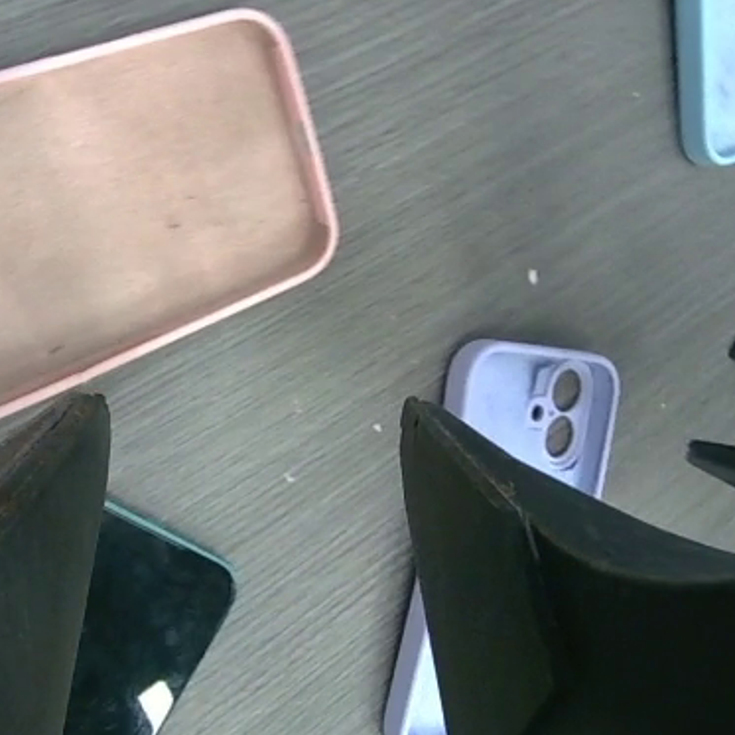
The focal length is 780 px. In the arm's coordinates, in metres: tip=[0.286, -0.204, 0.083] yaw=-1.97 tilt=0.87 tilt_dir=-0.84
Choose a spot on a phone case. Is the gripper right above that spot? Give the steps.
Phone case: pixel (85, 205)
Spot straight below the gripper: (142, 356)
Gap right in the picture: about -0.014 m
Gap up in the picture: about 0.041 m
Picture right, in the arm's axes = (cos(yaw), sin(yaw)) = (cos(-1.97), sin(-1.97)) = (-0.389, -0.921)
Picture up, in the arm's axes = (-sin(yaw), cos(yaw)) = (0.921, -0.389)
Move = gap right * picture right + gap up * picture up = -0.014 * (-0.389, -0.921) + 0.041 * (0.921, -0.389) = (0.043, -0.003) m
New position = tip + move = (0.286, -0.204) + (0.043, -0.003) = (0.329, -0.207) m
Distance to move = sqrt(0.043^2 + (-0.003)^2) = 0.043 m
Lined up (within 0.02 m)? 0.043 >= 0.02, so no
